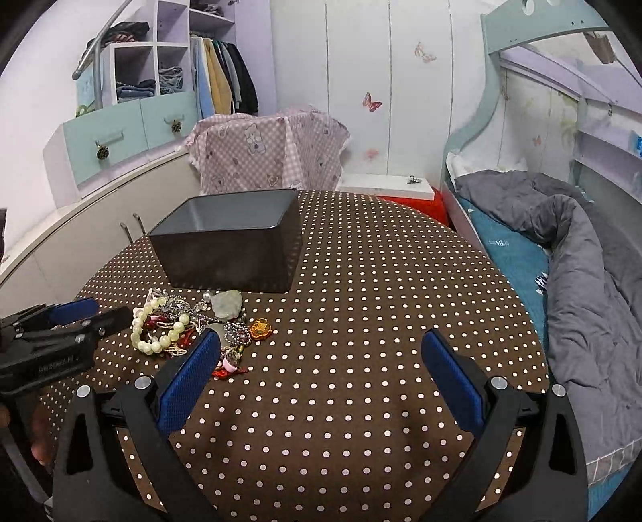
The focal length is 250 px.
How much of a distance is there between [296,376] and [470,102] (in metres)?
1.714

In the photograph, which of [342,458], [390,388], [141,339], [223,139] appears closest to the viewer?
[342,458]

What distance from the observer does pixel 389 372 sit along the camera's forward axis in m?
0.155

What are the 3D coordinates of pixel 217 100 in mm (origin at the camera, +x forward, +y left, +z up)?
(997, 520, 824)

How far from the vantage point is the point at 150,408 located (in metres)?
0.053

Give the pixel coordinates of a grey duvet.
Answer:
(582, 257)

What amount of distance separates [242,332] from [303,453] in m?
0.105

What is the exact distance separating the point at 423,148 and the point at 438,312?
151.6cm

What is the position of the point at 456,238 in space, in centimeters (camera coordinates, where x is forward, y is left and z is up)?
(29.0, -17.9, 3.2)

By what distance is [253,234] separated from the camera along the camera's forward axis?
193 millimetres

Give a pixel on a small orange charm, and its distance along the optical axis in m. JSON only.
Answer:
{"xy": [261, 328], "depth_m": 0.185}

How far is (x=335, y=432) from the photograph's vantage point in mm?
123

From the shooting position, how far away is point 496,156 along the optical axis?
122.6cm

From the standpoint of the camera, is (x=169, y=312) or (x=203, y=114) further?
(x=203, y=114)

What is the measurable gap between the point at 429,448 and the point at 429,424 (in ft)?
0.055

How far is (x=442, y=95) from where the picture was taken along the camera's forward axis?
1131 millimetres

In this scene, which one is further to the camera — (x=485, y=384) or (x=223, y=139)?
(x=223, y=139)

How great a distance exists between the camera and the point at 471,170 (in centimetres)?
120.9

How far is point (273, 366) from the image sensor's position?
0.165m
